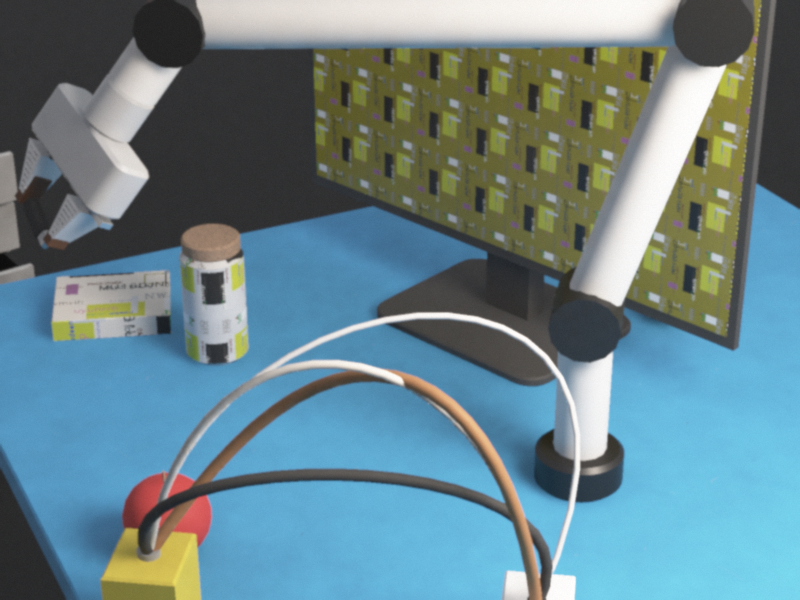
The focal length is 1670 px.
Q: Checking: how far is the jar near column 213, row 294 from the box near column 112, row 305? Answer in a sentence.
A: They're about 0.16 m apart.
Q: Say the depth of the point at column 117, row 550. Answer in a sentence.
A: Its depth is about 1.24 m.
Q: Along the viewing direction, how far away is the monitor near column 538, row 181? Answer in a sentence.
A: It's about 1.59 m away.
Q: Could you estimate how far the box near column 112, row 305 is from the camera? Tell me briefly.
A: Roughly 1.68 m.
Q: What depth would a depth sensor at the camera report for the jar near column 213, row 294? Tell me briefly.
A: Looks like 1.58 m.
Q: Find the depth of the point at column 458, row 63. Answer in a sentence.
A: Its depth is about 1.60 m.
